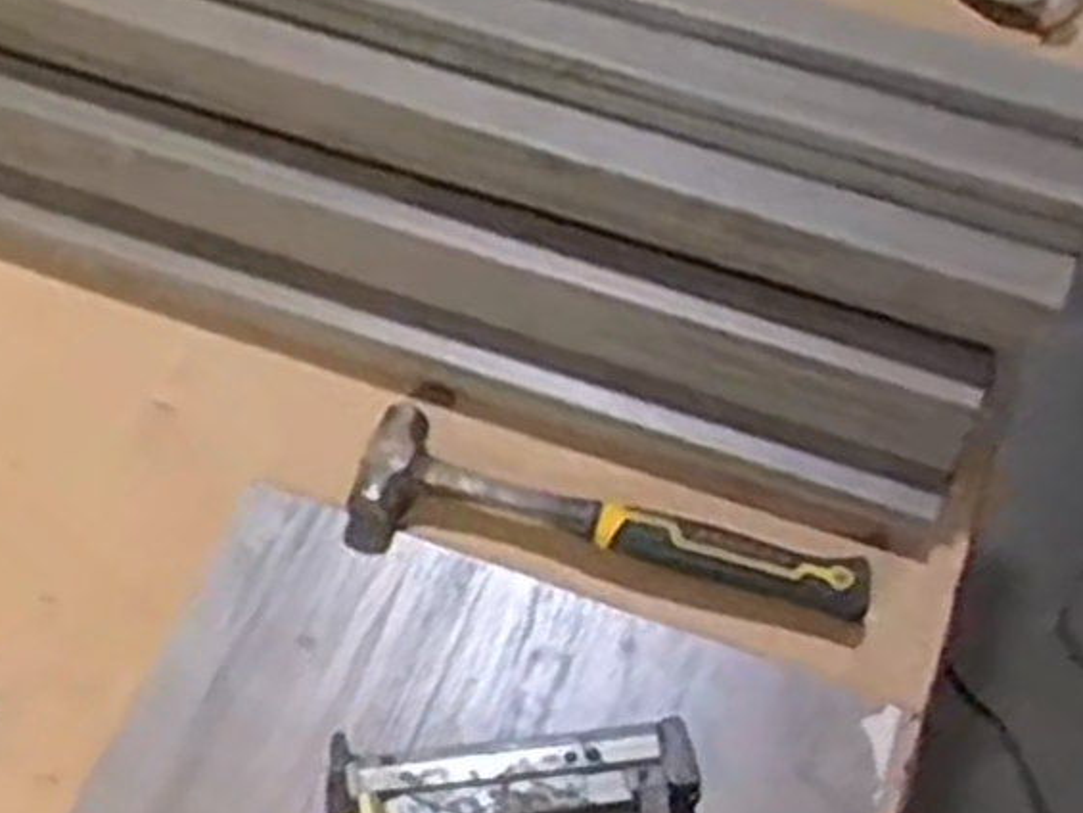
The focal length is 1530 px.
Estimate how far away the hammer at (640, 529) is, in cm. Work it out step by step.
Edges: (350, 487), (871, 563)
Actual span parallel to the image plane ≈ 28.4 cm
Span in the image = sqrt((871 - 350)^2 + (563 - 487)^2) = 527 px
Depth = focal length * actual span / span in the image = 1530 * 28.4 / 527 = 82.5 cm
